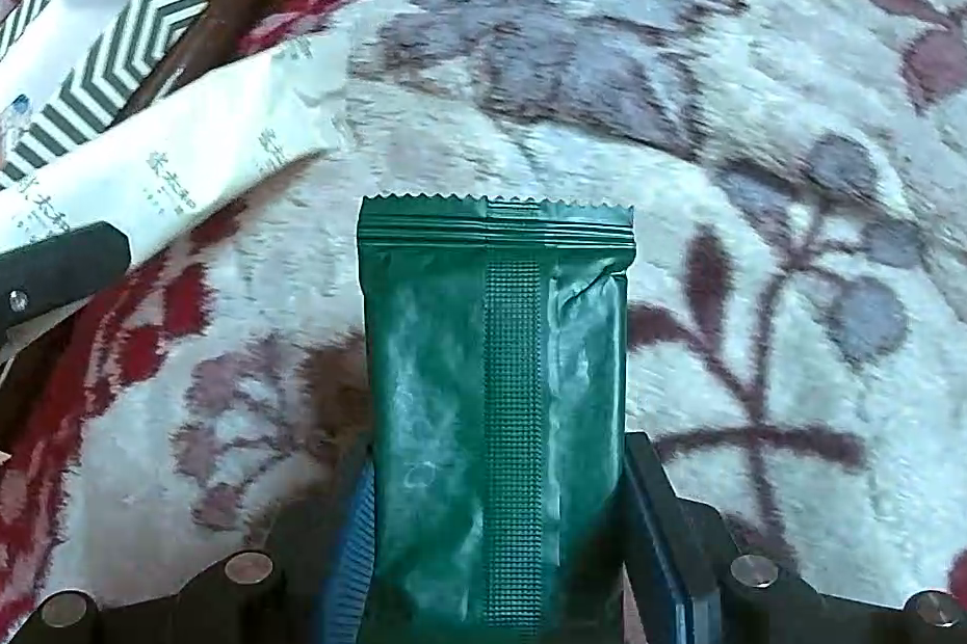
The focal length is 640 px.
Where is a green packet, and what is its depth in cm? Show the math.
Pixel: (494, 306)
Edge pixels: (373, 443), (621, 446)
Span in the image = √((621 − 373)² + (446 − 443)²) = 248 px
Physical span ≈ 4.3 cm
Depth = focal length × physical span / span in the image = 640 × 4.3 / 248 = 11.1 cm
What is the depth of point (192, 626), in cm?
6.3
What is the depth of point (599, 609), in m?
0.100
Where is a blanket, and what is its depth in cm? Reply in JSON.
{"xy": [869, 77], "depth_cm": 18.7}
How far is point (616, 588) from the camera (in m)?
0.102
